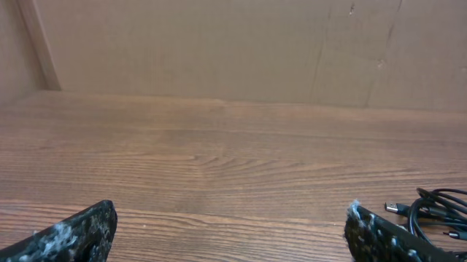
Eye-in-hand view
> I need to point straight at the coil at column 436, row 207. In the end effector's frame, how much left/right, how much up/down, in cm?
right by 24.0 cm, then down by 13.1 cm
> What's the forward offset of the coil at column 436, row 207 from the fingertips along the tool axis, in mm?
140 mm
